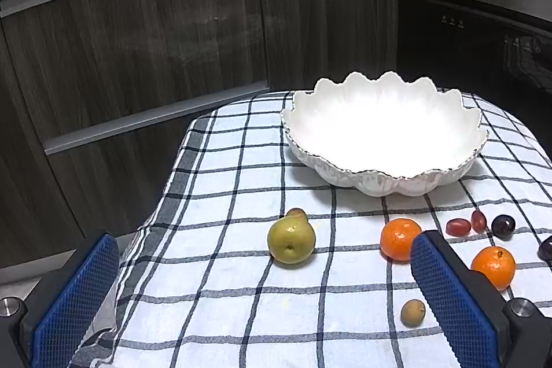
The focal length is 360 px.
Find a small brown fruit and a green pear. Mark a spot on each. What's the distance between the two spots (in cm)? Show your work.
Small brown fruit: at (412, 312), depth ≈ 25.3 cm
Green pear: at (292, 240), depth ≈ 32.6 cm
Offset across the image ≈ 11.0 cm
Depth offset = 32.6 - 25.3 = 7.3 cm
Distance = √(offset across the image² + depth offset²) = √(11.0² + 7.3²) = 13.2 cm
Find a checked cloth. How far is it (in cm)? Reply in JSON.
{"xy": [239, 317], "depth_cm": 28.9}
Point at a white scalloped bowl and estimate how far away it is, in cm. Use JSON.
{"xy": [385, 138], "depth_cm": 52.5}
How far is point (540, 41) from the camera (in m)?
0.53
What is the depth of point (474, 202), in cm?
37.8
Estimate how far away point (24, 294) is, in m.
0.82
